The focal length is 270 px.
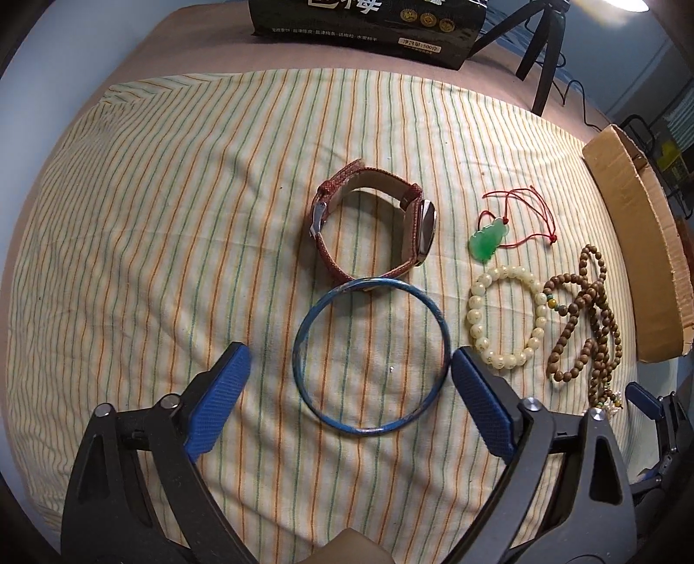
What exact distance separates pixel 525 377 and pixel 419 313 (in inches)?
3.07

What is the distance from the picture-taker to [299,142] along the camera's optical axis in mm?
146

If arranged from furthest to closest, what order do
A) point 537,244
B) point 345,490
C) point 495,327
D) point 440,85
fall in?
point 440,85, point 537,244, point 495,327, point 345,490

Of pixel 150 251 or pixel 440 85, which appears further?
pixel 440 85

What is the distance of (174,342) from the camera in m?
0.104

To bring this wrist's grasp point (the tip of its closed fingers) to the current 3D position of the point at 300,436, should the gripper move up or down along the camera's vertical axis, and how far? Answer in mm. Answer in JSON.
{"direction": "down", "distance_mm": 37}

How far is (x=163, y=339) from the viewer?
103 millimetres

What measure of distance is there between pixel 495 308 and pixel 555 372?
6.4cm

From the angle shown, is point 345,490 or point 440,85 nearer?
point 345,490

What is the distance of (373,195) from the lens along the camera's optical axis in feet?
0.460

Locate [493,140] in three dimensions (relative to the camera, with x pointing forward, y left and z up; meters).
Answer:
(0.174, -0.119, 0.108)

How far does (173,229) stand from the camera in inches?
4.67

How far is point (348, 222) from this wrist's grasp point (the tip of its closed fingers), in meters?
0.061

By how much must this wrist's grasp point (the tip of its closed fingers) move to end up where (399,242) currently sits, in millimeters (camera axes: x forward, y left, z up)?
(4, -27, 51)

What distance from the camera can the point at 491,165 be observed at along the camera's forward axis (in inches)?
6.43

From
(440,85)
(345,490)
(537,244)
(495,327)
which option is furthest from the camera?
(440,85)

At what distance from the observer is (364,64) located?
19.1cm

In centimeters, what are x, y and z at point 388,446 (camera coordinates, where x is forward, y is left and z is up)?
(10.4, -1.9, -7.9)

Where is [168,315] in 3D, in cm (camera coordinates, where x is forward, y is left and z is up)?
(10.7, 8.6, -2.0)

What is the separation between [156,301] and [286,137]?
0.390ft

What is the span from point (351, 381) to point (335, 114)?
0.161 meters

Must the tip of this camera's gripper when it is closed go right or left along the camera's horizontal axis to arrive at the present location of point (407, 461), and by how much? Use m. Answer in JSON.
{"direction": "right", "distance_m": 0.029}

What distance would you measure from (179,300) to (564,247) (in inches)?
9.86

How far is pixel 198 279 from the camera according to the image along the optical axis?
0.114m

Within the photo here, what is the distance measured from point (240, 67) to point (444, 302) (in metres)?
0.248

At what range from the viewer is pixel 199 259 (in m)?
0.117

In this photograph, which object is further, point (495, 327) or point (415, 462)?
point (495, 327)
